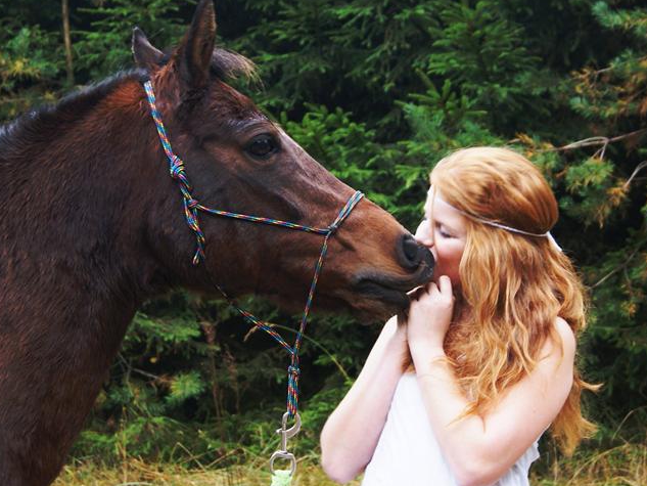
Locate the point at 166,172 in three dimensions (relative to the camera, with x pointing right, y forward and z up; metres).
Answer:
(-0.35, 2.39, 0.16)

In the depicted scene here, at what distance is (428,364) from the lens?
7.06ft

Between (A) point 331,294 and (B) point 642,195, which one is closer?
(A) point 331,294

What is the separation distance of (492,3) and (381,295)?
4742 millimetres

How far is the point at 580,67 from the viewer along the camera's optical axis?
715 cm

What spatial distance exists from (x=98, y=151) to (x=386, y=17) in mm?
4925

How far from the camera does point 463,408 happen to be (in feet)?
6.83

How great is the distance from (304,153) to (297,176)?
0.49ft

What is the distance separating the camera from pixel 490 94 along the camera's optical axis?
256 inches

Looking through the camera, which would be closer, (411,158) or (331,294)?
(331,294)

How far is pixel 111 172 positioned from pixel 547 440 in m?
4.84

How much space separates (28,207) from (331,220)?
2.18ft

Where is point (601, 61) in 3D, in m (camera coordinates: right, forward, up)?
(1.83, 7.02, 1.19)

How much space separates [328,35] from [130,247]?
16.4 feet

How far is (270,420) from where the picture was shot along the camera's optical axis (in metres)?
6.84

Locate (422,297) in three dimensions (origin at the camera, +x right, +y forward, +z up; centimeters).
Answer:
(21, 226, -12)

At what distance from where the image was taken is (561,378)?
2.14 meters

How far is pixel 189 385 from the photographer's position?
262 inches

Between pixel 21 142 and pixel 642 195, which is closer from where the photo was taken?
pixel 21 142

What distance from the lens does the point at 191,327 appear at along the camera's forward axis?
6.64 metres

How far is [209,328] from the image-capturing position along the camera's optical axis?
676cm
